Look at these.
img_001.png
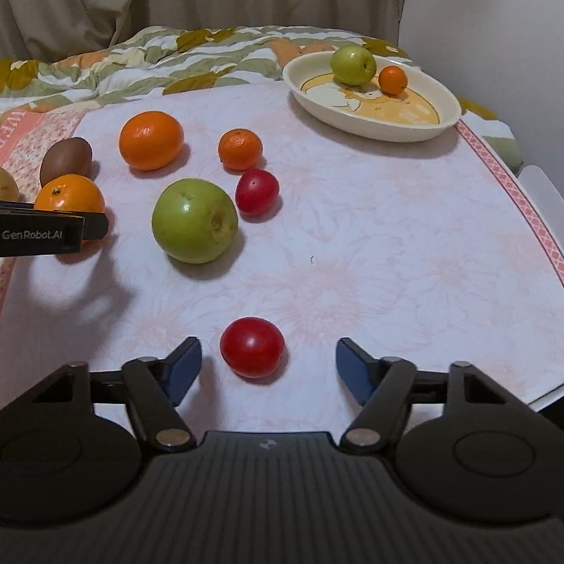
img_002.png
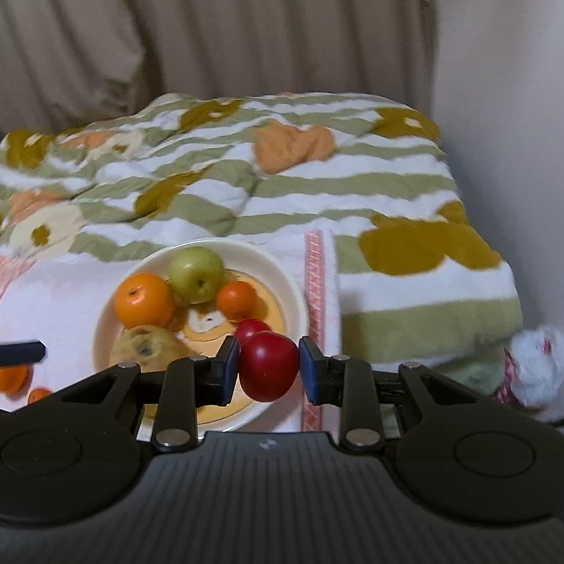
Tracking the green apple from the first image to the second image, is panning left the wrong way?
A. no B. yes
A
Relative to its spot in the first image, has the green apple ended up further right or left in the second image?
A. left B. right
A
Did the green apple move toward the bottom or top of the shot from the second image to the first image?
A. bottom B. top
B
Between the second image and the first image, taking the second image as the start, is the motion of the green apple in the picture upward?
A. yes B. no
A
